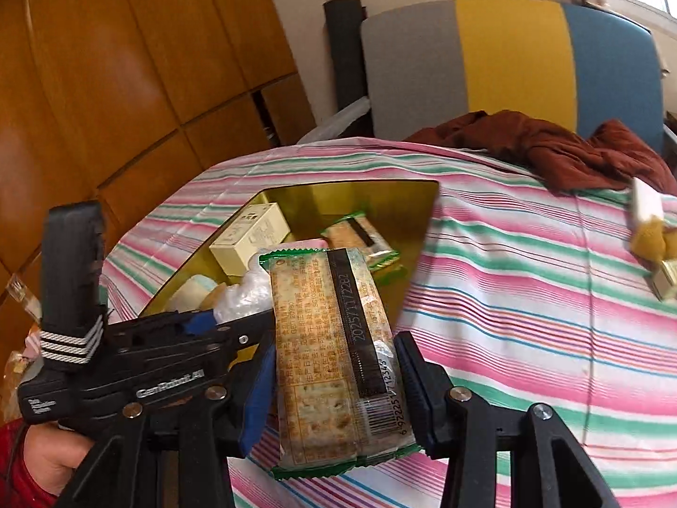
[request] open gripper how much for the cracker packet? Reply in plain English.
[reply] It's about 46 mm across.
